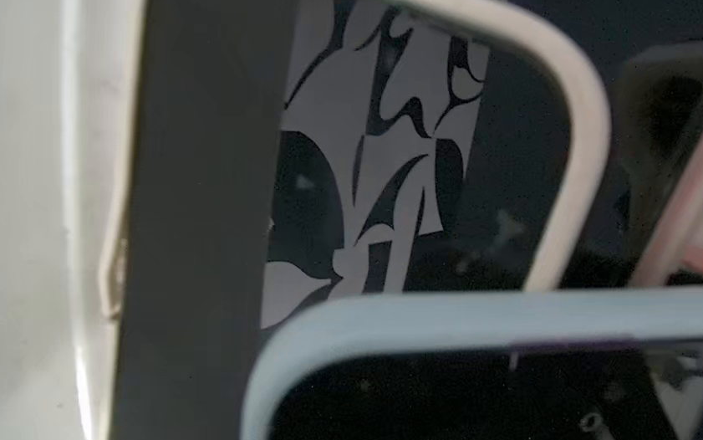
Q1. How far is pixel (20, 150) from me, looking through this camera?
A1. About 15.2 cm from the camera.

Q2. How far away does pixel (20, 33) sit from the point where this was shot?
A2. Approximately 14.3 cm.

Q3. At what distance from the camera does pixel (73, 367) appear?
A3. Roughly 16.6 cm from the viewpoint.

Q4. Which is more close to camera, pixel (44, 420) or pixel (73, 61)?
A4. Pretty sure it's pixel (73, 61).

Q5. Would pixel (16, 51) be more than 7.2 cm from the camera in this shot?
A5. yes

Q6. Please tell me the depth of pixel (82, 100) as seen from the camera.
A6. Its depth is about 14.2 cm.

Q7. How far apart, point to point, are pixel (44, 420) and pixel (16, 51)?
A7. roughly 9.3 cm

